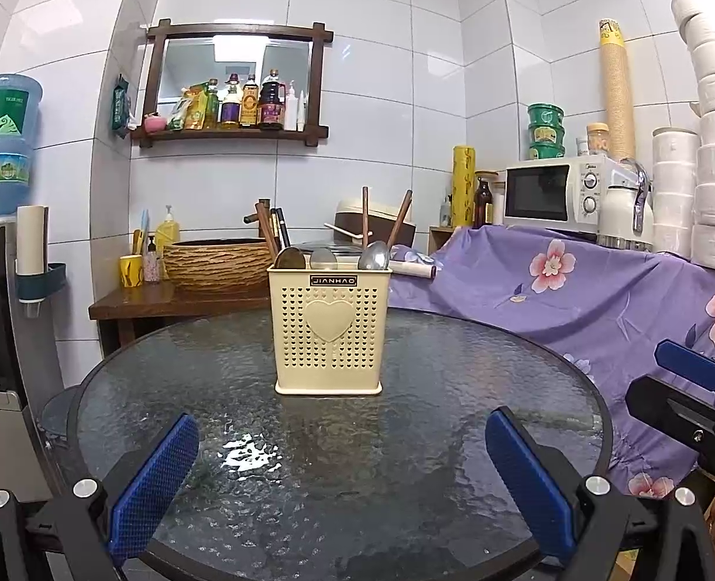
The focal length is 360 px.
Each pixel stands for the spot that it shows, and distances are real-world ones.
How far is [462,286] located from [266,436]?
83.8 centimetres

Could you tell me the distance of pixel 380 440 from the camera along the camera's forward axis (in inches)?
13.48

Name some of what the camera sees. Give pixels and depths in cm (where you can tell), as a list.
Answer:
- round glass table (284, 500)
- cream perforated utensil holder (329, 329): 41.7 cm
- purple floral cloth (606, 301): 71.7 cm
- microwave (554, 189): 103.3 cm
- woven bowl (218, 263): 93.6 cm

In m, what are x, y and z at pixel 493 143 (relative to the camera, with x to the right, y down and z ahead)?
(0.605, -0.654, 1.421)

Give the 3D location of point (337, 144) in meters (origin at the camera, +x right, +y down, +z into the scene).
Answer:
(-0.080, -0.610, 1.416)

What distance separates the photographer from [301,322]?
412 millimetres

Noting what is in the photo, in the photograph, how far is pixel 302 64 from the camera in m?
1.304

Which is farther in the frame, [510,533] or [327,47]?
[327,47]

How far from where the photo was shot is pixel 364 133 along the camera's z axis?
4.734 feet

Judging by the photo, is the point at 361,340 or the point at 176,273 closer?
the point at 361,340

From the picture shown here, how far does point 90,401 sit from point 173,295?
0.647 m

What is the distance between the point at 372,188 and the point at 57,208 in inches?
47.53

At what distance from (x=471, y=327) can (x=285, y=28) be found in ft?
4.486

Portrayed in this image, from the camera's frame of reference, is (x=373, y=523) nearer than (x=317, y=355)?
Yes

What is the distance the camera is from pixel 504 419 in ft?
0.330

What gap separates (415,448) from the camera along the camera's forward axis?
329 millimetres

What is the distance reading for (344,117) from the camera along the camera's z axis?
1.402m

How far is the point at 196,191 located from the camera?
1261 mm
